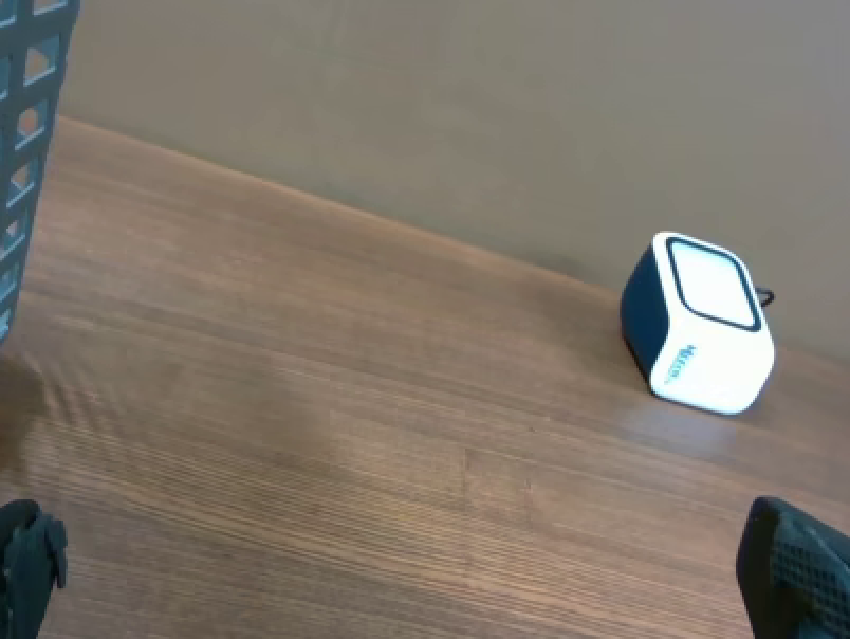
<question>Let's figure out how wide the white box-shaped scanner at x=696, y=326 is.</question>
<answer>12.1 cm</answer>
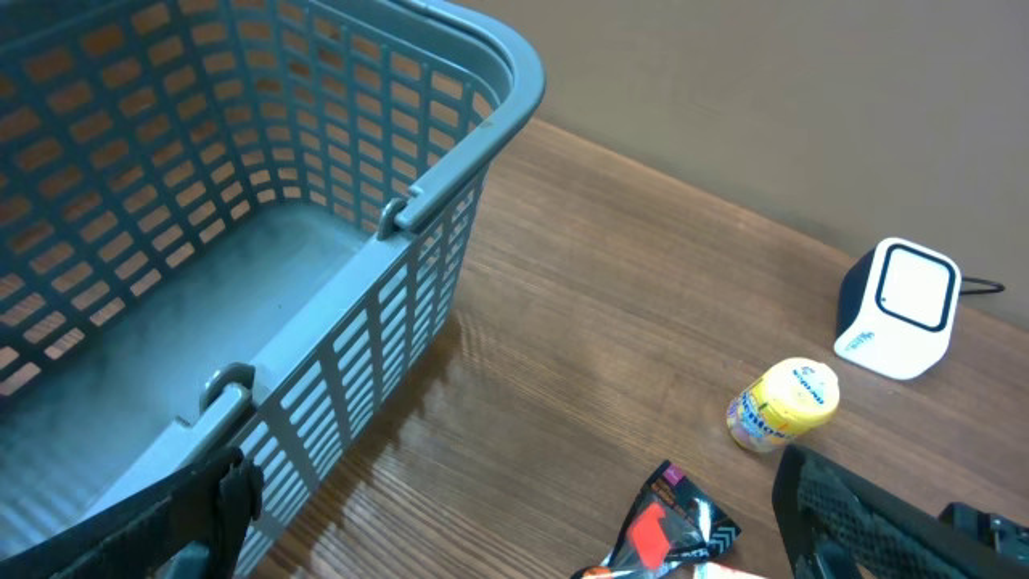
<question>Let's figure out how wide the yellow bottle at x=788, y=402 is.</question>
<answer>5.4 cm</answer>
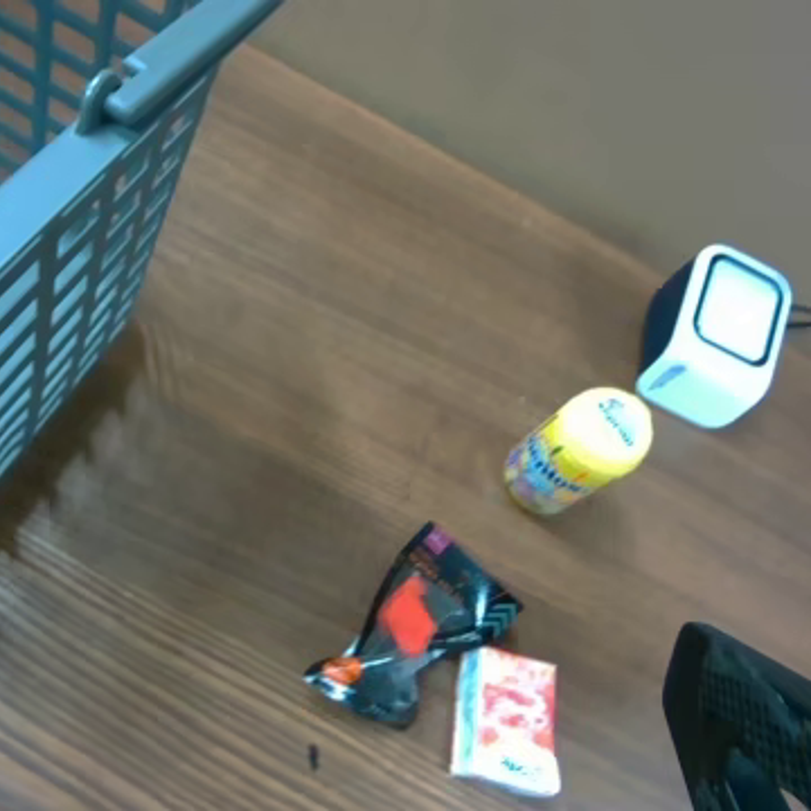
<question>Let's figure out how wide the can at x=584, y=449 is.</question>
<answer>5.3 cm</answer>
